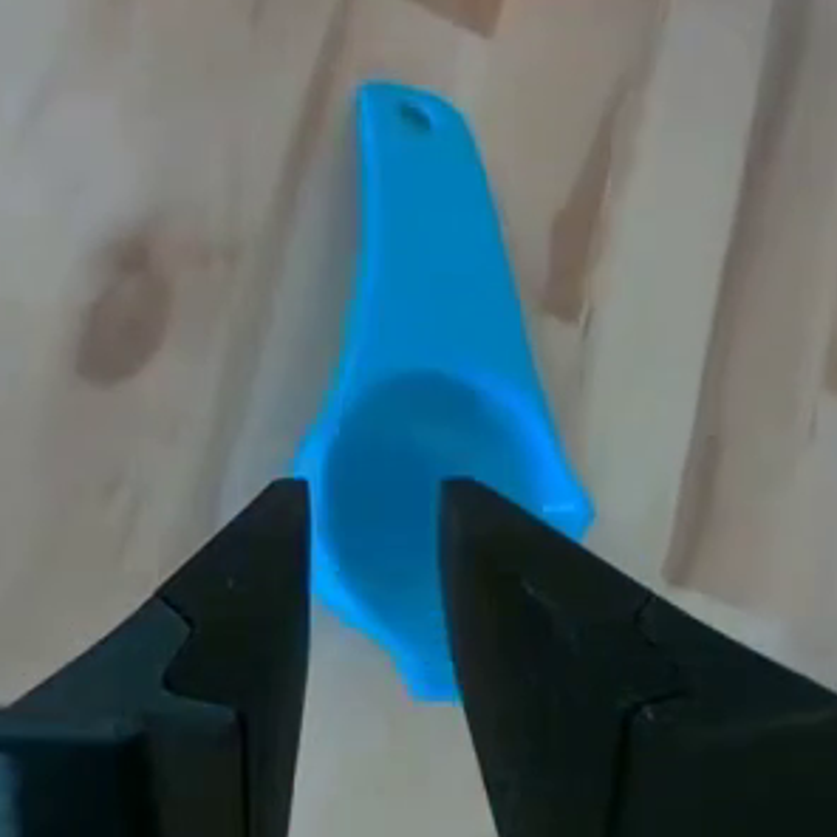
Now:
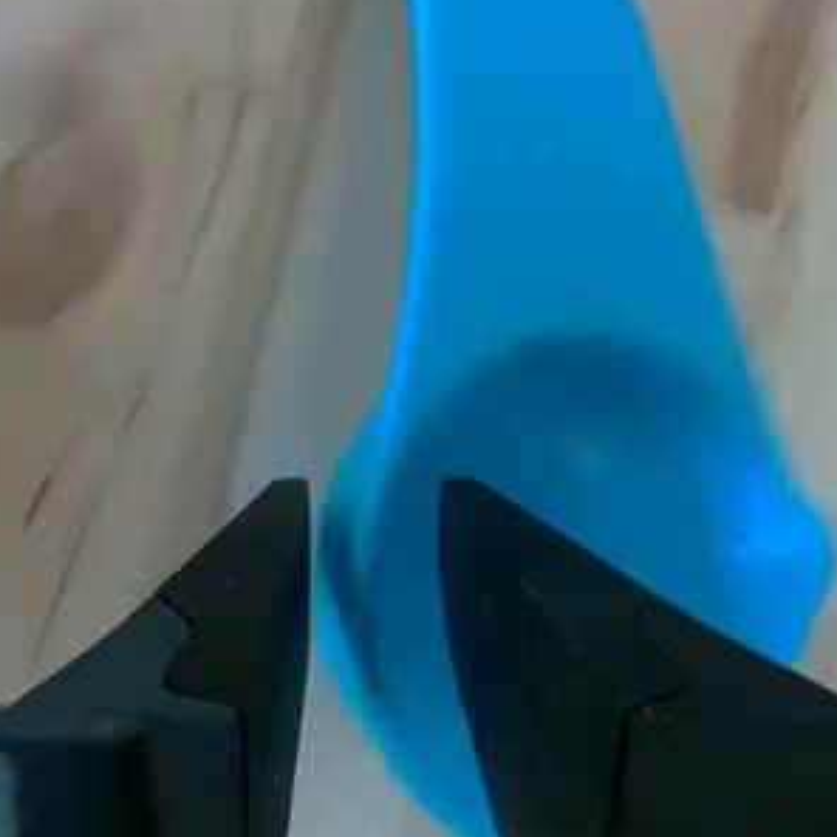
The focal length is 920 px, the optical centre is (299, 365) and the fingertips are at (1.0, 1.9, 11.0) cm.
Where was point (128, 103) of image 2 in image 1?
[170, 257]
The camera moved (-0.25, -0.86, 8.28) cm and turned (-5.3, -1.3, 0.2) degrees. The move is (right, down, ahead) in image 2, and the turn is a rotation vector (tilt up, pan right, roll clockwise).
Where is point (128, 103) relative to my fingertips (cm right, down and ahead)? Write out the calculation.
In image 1: (170, 257)
Lens distortion: small
With the camera's turn undone = (170, 257) rotated by (5.3, 1.3, -0.2) degrees = (189, 170)
Shift in y = 170 - 103 = 67 px
Pixels from centre = 170 - 365 = -195 px
Depth = (focal length * move down - pixels from centre * move ahead) / shift = (920 * (-0.86) - (-195) * 8.28) / 67 = (-791.2 - (-1614.6)) / 67 = 823.4 / 67 = 12.3 cm
Right of the camera = (x - centre x) * depth / focal length = (128 - 299) * 12.3 / 920 = -2.3 cm
Down from the camera = (y - centre y) * depth / focal length = (103 - 365) * 12.3 / 920 = -3.5 cm
Offset = (right, down, depth) - fingertips = (-2.3, -3.5, 12.3) - (1.0, 1.9, 11.0) = (-3.3, -5.4, 1.3) cm
Between the fingers? no
